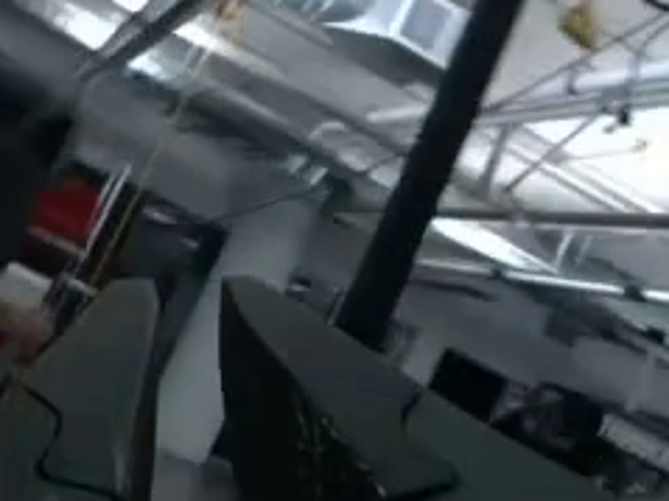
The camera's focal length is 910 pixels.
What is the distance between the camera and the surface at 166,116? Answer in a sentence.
The distance from the camera to the surface at 166,116 is 17.6 feet.

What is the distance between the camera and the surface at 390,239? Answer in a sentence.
The distance from the camera to the surface at 390,239 is 2.8 feet.

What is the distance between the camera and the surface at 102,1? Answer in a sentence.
The distance from the camera to the surface at 102,1 is 15.8 feet.

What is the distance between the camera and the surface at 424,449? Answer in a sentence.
The distance from the camera to the surface at 424,449 is 0.2 feet.

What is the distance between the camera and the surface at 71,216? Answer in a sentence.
The distance from the camera to the surface at 71,216 is 16.4 feet.

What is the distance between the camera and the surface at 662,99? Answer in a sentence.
The distance from the camera to the surface at 662,99 is 13.0 feet.

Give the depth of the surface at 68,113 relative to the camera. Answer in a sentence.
As far as I can tell, the surface at 68,113 is 1.8 feet from the camera.

